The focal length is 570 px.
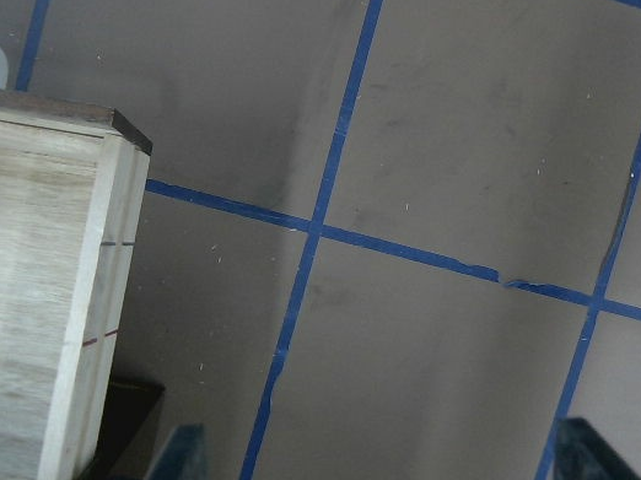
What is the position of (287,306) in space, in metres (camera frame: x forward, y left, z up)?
(0.459, 0.026, -0.053)

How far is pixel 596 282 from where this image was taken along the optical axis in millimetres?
463

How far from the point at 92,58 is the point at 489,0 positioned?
30.8 cm

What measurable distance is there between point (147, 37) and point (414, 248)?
263 millimetres

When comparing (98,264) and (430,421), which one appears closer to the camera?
(98,264)

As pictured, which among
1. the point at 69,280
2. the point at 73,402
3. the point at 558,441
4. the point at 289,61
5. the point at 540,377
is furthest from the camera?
the point at 540,377

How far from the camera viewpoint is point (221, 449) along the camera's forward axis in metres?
0.47

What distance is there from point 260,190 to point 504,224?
19.6 cm

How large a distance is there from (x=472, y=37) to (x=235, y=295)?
0.28 meters

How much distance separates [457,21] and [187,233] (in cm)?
26.8

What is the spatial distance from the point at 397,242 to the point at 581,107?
182 millimetres

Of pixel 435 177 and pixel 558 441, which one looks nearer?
pixel 558 441

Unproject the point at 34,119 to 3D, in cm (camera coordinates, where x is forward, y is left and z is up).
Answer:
(29.0, 14.5, 6.1)

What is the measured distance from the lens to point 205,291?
1.497 feet

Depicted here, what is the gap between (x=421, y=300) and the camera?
461 millimetres

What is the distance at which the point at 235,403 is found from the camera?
1.532 feet

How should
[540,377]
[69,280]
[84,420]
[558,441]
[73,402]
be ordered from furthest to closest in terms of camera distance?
[540,377] → [69,280] → [84,420] → [73,402] → [558,441]

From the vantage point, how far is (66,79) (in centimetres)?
43.6

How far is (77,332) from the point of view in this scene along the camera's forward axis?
0.957 ft

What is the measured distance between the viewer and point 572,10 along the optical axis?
43.8cm

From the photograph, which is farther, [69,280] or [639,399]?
[639,399]

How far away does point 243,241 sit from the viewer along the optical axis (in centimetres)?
45.3

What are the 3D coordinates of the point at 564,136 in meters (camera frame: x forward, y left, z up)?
(0.449, -0.194, 0.082)
